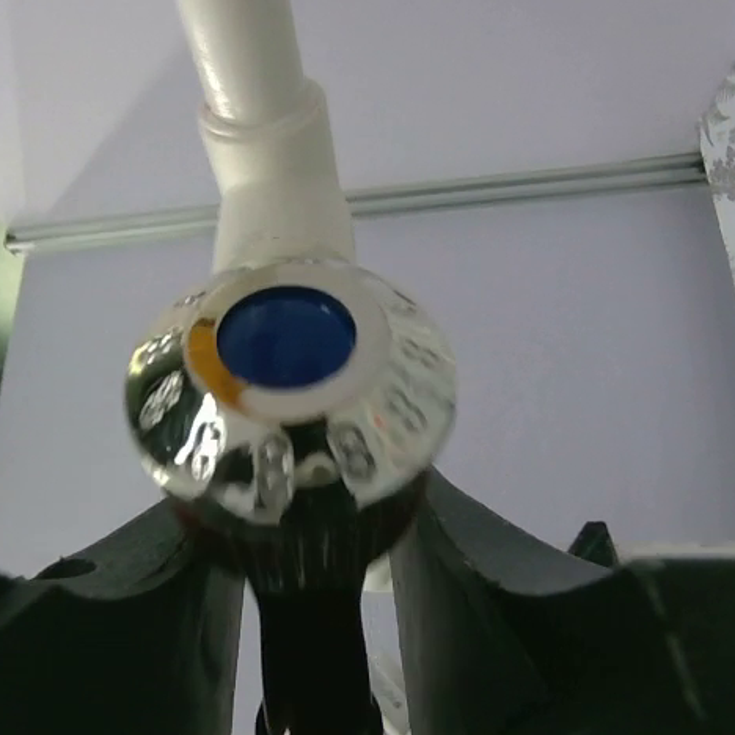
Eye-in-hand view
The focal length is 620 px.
Query: would 4.7 centimetres of forward travel leave the gripper short of the pipe at (264, 121)
Return JSON.
Result: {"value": true}
Query: The pipe at (264, 121) sideways from the fingers: how far, in centimeters? Return JSON. Count right as positive.
Result: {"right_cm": -1.2}
